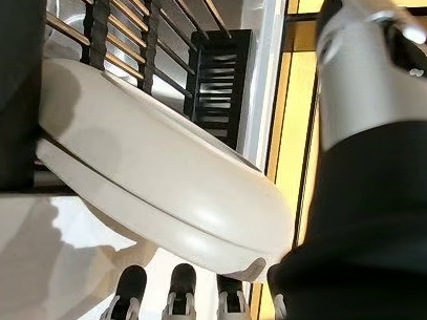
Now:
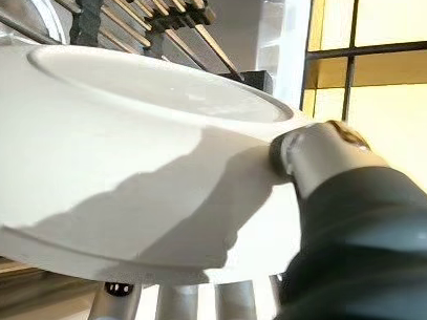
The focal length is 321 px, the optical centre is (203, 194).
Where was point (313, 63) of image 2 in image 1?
[290, 26]
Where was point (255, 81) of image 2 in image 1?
[242, 38]
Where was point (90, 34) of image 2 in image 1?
out of view
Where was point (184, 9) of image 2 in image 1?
out of view
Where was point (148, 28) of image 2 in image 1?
out of view
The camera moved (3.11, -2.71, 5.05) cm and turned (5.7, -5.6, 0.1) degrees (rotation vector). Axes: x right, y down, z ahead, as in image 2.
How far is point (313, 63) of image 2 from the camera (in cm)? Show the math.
Same point in image 1: (290, 26)
Lens distortion: small
Corrected for the turn = (290, 26) rotated by (-5.7, 5.6, -0.1) degrees = (320, 60)
Shift in x = 320 - 313 = 7 px, too small to triangulate
Depth by eye ≈ 52.4 cm
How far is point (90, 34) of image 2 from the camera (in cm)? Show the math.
Same point in image 1: out of view, so can't triangulate
Depth by eye ≈ 23.7 cm
